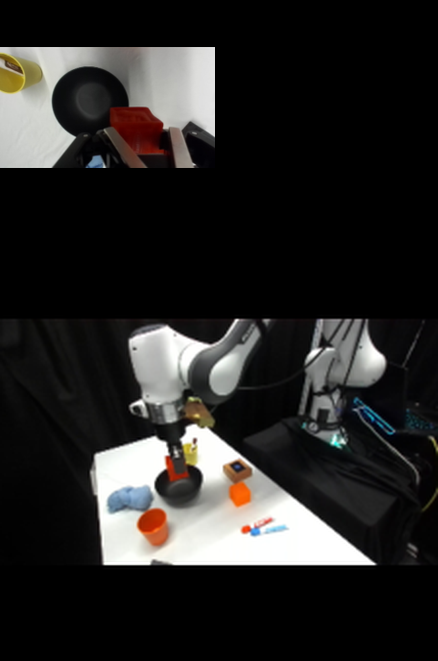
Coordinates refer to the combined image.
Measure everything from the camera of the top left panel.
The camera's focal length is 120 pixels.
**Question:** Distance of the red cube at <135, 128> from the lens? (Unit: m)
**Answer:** 0.123

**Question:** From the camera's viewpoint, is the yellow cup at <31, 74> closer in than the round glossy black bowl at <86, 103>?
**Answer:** Yes

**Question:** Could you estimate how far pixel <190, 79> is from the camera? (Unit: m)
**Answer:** 0.302

